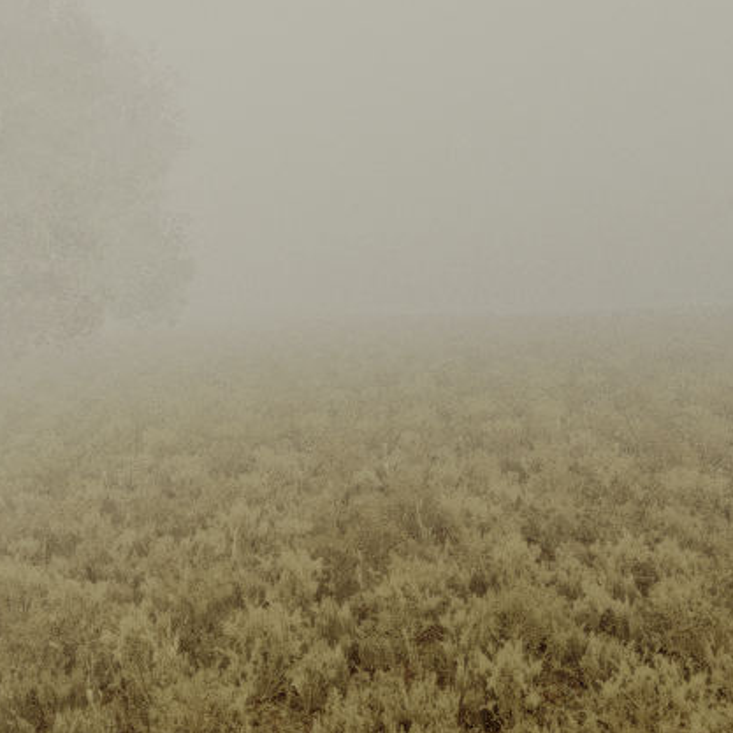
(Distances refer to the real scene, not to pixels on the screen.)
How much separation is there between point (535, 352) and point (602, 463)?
14390 millimetres

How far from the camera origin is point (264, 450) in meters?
8.99

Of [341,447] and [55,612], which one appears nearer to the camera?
[55,612]

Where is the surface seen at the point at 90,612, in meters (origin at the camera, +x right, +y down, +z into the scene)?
(-2.37, 2.09, 4.75)

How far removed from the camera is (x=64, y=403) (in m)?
13.6

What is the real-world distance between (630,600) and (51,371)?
1999 cm

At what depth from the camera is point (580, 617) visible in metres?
5.18

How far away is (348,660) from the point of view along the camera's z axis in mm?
4704

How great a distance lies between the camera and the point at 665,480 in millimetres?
7807

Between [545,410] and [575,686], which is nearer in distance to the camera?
[575,686]

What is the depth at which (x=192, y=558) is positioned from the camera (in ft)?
19.7

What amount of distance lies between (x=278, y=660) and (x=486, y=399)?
27.1 feet

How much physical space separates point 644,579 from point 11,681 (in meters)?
5.38

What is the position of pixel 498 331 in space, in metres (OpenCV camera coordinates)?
(6.87, -1.93, 30.56)

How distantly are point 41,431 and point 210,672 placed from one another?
9.41 metres

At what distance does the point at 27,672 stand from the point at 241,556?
2.30 m

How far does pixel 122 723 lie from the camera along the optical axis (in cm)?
404

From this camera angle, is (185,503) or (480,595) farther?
(185,503)

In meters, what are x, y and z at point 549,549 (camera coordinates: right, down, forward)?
(1.98, 1.99, 6.55)

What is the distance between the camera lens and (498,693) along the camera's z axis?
4.11m

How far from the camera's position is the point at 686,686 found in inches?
147

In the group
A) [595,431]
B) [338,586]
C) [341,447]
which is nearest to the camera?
[338,586]

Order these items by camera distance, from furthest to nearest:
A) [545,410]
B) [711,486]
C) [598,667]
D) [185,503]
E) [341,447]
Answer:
[545,410], [341,447], [185,503], [711,486], [598,667]
